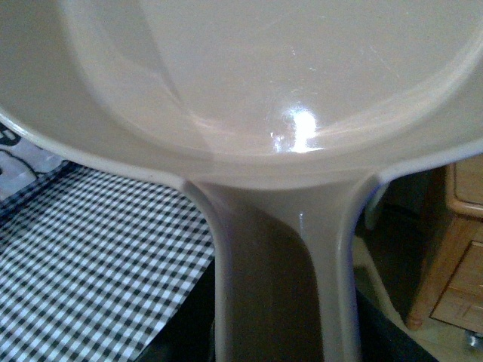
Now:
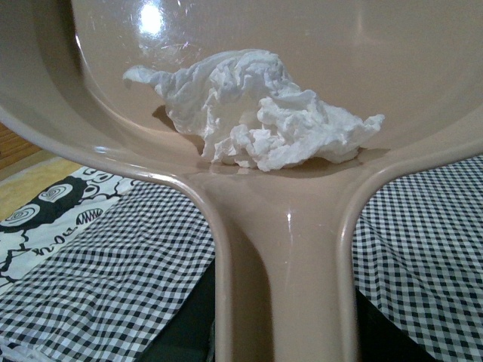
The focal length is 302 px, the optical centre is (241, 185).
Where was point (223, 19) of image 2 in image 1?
out of view
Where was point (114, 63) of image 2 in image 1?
out of view
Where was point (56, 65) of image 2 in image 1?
out of view
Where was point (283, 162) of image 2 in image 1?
out of view
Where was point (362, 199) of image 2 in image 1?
moved
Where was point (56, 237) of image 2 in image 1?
out of view
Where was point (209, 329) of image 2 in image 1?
on the gripper
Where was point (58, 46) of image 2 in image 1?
out of view
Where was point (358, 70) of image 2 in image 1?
out of view
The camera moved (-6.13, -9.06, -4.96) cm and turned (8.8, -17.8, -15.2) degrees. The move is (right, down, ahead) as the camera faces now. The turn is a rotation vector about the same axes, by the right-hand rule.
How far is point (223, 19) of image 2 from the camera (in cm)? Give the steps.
Match in image 1: out of view, so can't triangulate
Depth by eye ≈ 14.7 cm
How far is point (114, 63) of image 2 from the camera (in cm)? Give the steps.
Match in image 1: out of view, so can't triangulate
Depth by eye ≈ 15.0 cm
